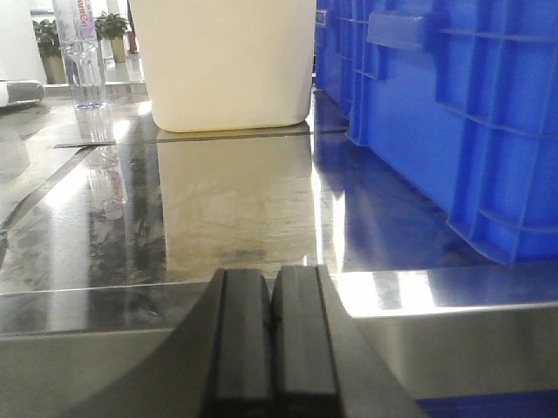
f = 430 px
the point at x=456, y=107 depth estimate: 291 mm
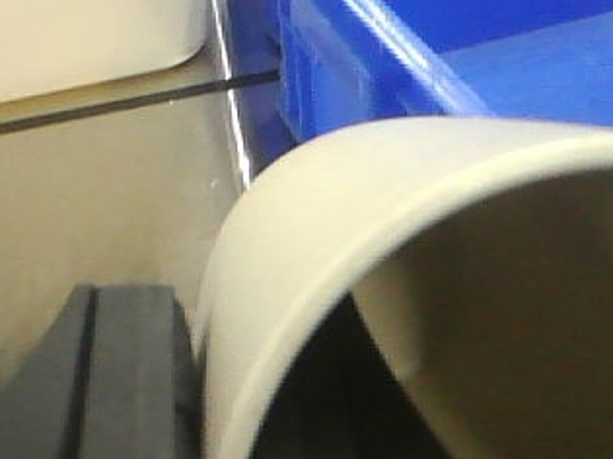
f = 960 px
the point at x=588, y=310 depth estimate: 150 mm
